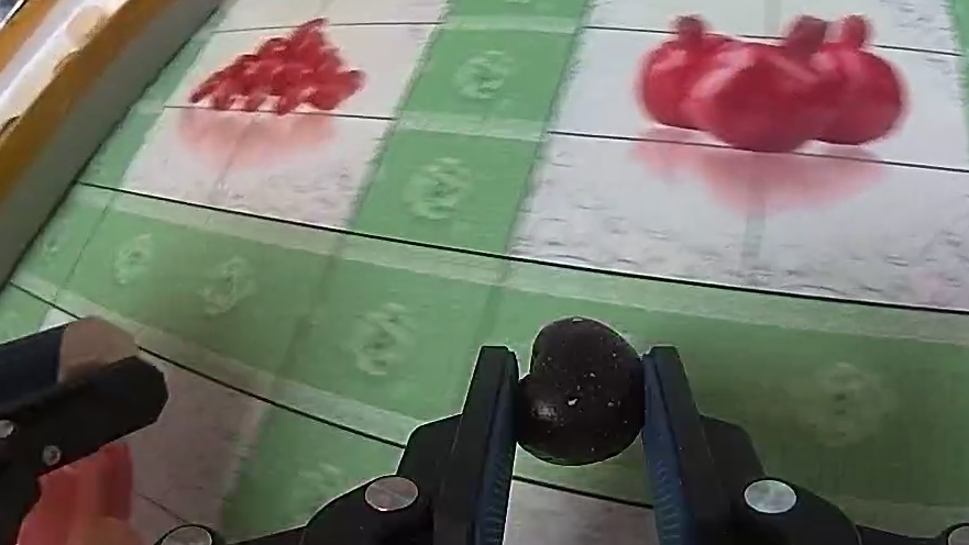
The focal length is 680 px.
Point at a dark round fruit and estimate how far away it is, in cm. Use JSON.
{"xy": [583, 398], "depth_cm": 11.0}
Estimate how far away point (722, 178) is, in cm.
19.2
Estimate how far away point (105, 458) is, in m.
0.173
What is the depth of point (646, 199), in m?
0.193
